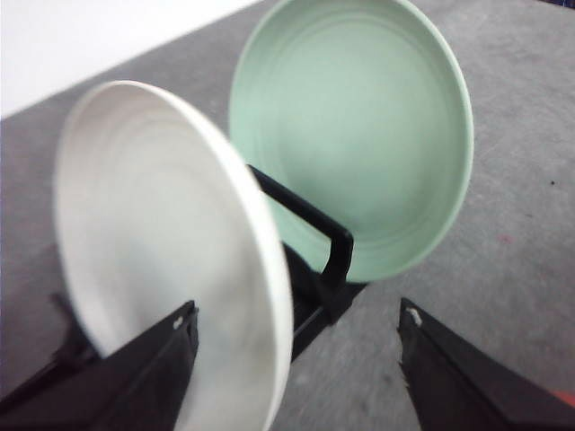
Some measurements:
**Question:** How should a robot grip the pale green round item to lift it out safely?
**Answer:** Gently pinch it by the rim

**Question:** From this vantage point, how far off is the white plate @ x=162, y=242? [millimeters]
**Answer:** Roughly 247 mm from the viewpoint.

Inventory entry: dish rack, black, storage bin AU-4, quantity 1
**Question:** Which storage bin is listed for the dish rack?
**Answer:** Bin AU-4

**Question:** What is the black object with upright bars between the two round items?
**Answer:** It looks like a rack that holds dishes upright.

**Question:** Next, the distance between the white plate @ x=162, y=242 and the point at x=48, y=57. [millimeters]
**Answer:** Somewhere around 400 mm.

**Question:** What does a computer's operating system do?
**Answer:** It manages the computer's hardware and lets other programs run.

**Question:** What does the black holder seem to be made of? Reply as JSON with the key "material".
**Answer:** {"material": "plastic"}

**Question:** what is the distance from camera to the point at x=496, y=31 minus the distance to the point at x=411, y=139
[millimeters]
**Answer:** The point at x=496, y=31 is 315 mm farther back.

